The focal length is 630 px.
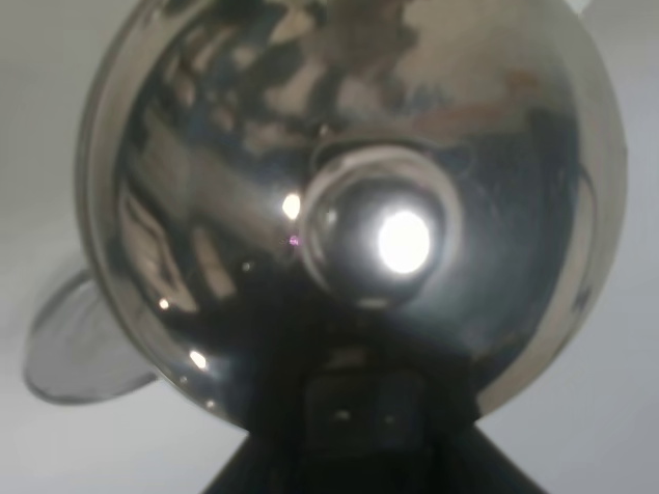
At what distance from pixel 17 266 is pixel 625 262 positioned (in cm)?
30.5

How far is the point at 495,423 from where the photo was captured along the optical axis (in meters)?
0.41

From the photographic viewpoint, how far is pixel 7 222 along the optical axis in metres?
0.23

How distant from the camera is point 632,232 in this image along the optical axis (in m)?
0.35

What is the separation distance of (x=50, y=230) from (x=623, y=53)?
28.6cm

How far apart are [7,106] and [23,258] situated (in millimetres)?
67

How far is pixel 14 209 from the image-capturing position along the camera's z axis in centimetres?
22.9

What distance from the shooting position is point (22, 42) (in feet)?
0.61

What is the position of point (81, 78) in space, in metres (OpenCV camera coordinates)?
(-0.081, -0.055, 0.208)

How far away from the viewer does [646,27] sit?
324 millimetres

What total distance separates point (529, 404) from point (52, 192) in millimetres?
311

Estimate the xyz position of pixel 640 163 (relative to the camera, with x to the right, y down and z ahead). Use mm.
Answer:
(165, -44, 339)

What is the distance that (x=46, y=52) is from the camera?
0.19m

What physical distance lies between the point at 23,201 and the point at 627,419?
405 mm

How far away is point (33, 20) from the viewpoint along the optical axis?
0.18 m

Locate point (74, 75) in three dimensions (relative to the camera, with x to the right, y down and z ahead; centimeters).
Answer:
(-8.2, -5.5, 20.5)

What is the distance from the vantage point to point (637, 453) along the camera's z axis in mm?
461

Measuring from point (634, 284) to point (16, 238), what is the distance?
319 millimetres
